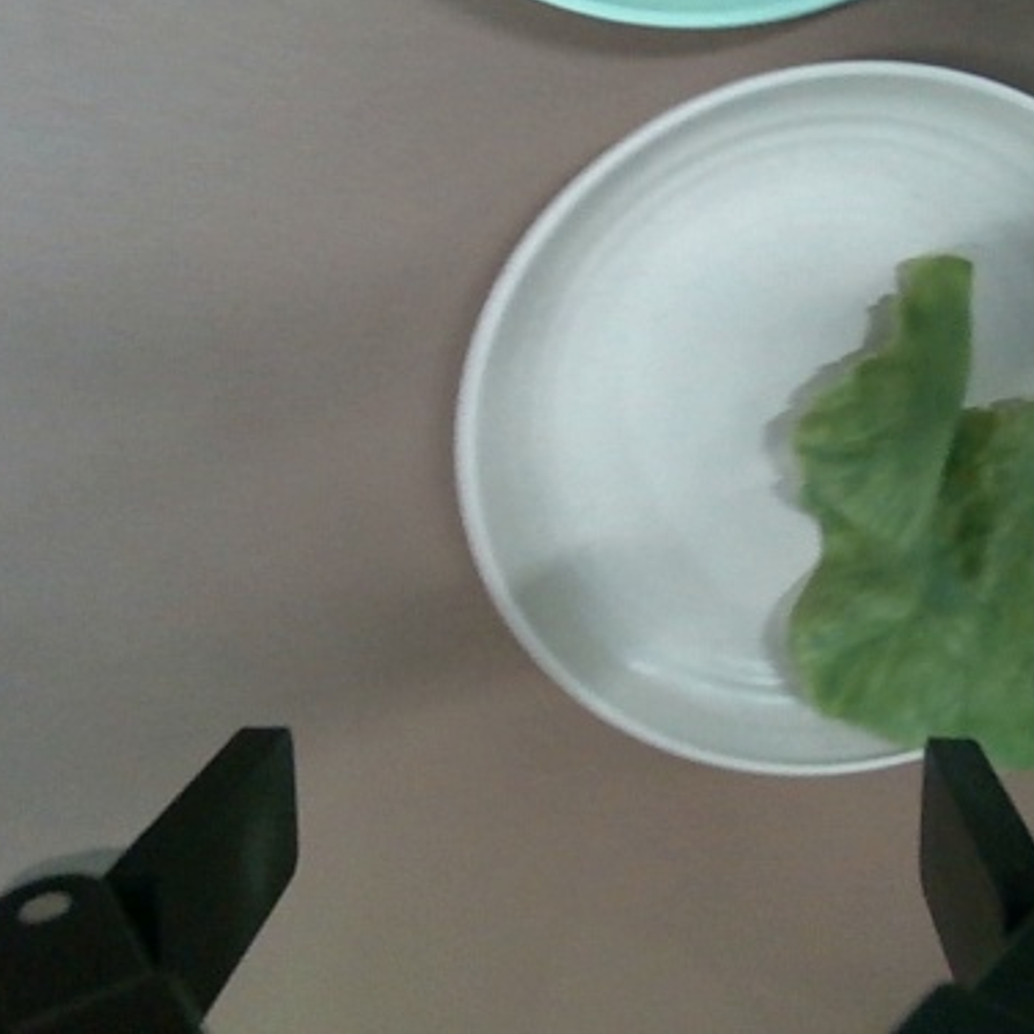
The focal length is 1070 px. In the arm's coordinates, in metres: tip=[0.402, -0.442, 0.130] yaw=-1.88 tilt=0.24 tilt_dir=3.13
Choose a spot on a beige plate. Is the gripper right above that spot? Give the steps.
Beige plate: pixel (617, 430)
Spot straight below the gripper: (604, 461)
Error right in the image ≈ 0.004 m
Error up in the image ≈ 0.008 m
Image right, in the arm's axes = (cos(yaw), sin(yaw)) = (cos(-1.88), sin(-1.88)) = (-0.304, -0.953)
Image up, in the arm's axes = (-sin(yaw), cos(yaw)) = (0.953, -0.304)
Move = error right × image right + error up × image up = 0.004 × (-0.304, -0.953) + 0.008 × (0.953, -0.304) = (0.006, -0.006) m
New position = tip + move = (0.402, -0.442) + (0.006, -0.006) = (0.408, -0.448) m
Length of the move = √(0.006² + (-0.006)²) = 0.008 m
Lined up (within 0.02 m)? 0.008 < 0.02, so yes
